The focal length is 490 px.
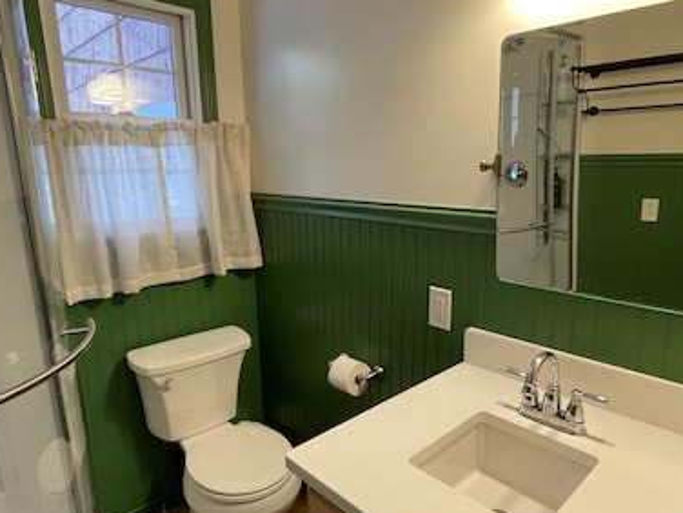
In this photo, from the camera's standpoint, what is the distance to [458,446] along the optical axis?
110cm

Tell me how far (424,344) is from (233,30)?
1497 mm

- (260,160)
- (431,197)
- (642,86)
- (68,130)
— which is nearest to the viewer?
(642,86)

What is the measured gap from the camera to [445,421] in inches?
43.4

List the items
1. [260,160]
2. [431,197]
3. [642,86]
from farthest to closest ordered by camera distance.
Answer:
[260,160] → [431,197] → [642,86]

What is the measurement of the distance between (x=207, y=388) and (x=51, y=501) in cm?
58

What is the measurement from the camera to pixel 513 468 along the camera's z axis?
1108 mm

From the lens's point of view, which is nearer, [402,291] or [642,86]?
[642,86]

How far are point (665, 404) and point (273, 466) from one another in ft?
3.95

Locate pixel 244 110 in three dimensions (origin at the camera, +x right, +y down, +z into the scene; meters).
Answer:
(-0.39, -0.61, 2.13)

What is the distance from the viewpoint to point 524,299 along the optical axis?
1.25 meters

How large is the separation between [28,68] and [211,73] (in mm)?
679

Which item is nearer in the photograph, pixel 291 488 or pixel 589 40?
pixel 589 40

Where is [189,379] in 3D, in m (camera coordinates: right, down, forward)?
(-0.55, 0.46, 1.84)

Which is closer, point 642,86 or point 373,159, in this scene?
point 642,86

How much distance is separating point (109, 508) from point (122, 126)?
1470 mm

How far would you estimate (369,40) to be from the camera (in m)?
1.56

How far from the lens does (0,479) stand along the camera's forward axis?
5.38 feet

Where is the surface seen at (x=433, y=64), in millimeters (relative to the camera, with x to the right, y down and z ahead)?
(265, -533, 1375)

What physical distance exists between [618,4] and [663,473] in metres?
0.95

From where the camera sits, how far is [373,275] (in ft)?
5.45

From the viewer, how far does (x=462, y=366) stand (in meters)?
1.36

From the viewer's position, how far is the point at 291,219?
6.54ft
